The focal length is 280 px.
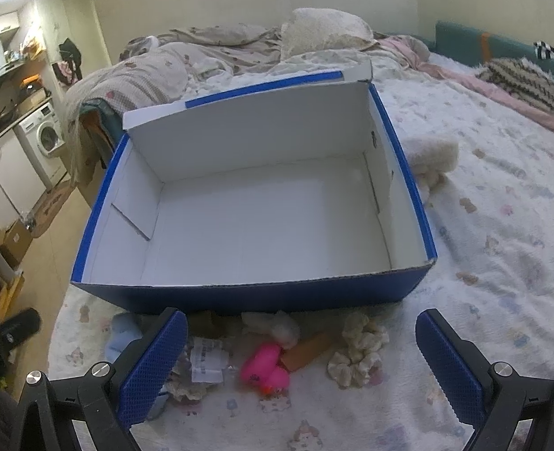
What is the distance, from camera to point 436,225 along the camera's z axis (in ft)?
1.051

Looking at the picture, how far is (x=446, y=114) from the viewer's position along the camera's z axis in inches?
21.89

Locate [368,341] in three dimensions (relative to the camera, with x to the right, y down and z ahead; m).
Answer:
(0.079, 0.103, 0.218)

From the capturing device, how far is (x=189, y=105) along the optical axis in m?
0.546

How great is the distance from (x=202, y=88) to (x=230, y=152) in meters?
0.781

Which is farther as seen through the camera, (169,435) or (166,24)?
(166,24)

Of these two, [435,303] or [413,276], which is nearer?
[413,276]

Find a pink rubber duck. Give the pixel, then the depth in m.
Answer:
[267,368], 0.215 m

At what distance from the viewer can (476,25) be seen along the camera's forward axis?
0.855m

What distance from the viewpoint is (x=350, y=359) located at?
225 mm

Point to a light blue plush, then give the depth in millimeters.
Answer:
(124, 332), 234 millimeters

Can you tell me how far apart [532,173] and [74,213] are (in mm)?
2324

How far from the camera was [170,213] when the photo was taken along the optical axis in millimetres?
399

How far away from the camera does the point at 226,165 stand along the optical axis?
1.329 feet

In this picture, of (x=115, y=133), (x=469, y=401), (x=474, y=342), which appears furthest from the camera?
(x=115, y=133)

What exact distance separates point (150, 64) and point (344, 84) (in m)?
0.806

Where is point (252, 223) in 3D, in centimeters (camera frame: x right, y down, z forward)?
(-3.2, -0.2, 35.6)

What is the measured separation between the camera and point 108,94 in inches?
21.22

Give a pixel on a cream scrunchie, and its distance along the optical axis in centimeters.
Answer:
(357, 355), 22.1 centimeters

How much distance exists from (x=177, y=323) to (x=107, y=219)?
0.832 feet

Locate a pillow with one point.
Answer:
(327, 30)
